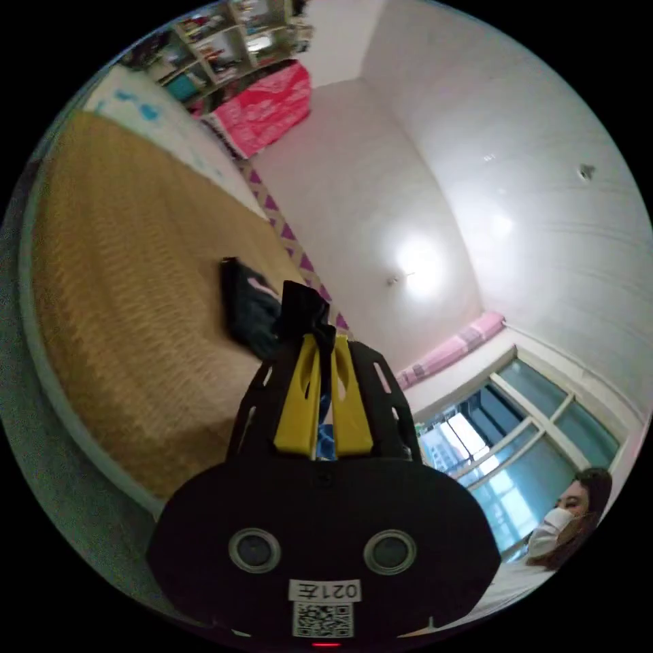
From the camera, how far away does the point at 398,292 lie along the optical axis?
2.075 m

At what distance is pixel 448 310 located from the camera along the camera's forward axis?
2.108 metres

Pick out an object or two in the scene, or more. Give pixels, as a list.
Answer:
- blue long sleeve (305, 314)
- window (517, 449)
- woven tan mat (128, 292)
- pink cloth (266, 108)
- dark folded garment (246, 308)
- shelves (224, 40)

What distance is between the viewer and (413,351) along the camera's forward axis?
2.299 m

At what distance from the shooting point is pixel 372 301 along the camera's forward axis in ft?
6.945

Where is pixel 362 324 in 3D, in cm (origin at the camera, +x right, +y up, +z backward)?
(38.3, 10.1, -220.8)

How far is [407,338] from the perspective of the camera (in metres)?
2.253

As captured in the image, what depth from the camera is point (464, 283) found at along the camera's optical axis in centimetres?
197.8

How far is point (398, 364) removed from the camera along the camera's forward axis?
2.367 meters

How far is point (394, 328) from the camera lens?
222.1 cm
